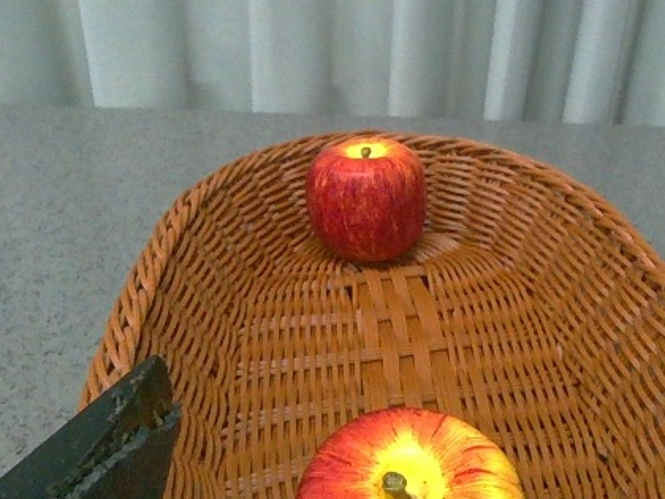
Question: Need the farther of the spot at pixel (399, 186) and the spot at pixel (27, 24) from the camera.
Answer: The spot at pixel (27, 24) is the farther one.

Question: Find the depth of the spot at pixel (502, 151). In inches, please. Roughly is fine.
Answer: 15 inches, roughly.

Question: How much more remote from the camera is the spot at pixel (521, 208) than the spot at pixel (163, 477)? In inches, please. Roughly is fine.
Answer: The spot at pixel (521, 208) is 11 inches farther back.

Question: Measure how far the spot at pixel (163, 477) and the spot at pixel (505, 79) are from each other. In inches, please. Roughly is fine.
Answer: Somewhere around 24 inches.

Question: distance from the spot at pixel (399, 186) to the spot at pixel (521, 208)? In inches, please. Roughly is fine.
Answer: Close to 3 inches.

Question: Report the point-to-point distance between the spot at pixel (273, 97) and the spot at pixel (502, 151). In inches, please. Roughly is fine.
Answer: approx 13 inches

